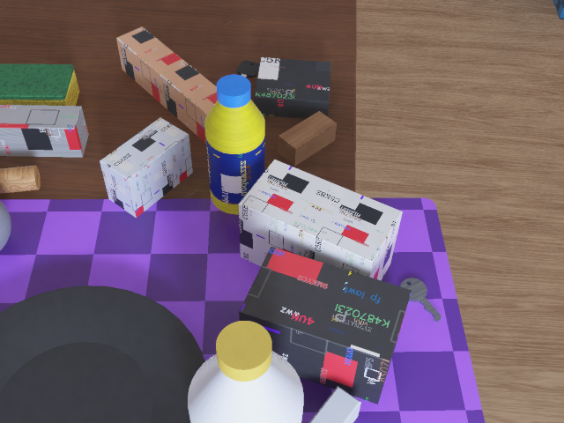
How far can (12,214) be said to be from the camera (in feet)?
2.268

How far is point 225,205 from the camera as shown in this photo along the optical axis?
0.691m

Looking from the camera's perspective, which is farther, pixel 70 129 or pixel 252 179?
pixel 70 129

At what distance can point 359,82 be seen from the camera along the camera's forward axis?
2135 millimetres

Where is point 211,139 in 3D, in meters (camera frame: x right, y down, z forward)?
(-0.064, -0.065, 0.634)

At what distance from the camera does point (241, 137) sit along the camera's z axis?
62.3 cm

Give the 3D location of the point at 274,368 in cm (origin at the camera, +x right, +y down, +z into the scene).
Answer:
(-0.4, 8.9, 39.5)

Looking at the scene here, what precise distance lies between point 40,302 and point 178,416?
16.3 cm

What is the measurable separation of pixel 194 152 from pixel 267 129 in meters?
0.087

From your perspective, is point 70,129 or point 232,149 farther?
point 70,129

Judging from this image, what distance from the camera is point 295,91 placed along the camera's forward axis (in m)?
0.784

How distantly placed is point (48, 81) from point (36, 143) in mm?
80

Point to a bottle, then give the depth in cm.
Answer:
[233,143], 62.4 cm

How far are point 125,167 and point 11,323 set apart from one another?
0.567ft

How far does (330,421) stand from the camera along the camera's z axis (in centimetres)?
52.7

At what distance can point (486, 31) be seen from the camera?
7.635 feet

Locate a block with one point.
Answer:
[307, 137]

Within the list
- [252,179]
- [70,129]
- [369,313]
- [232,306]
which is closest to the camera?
[369,313]

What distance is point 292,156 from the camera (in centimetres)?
73.9
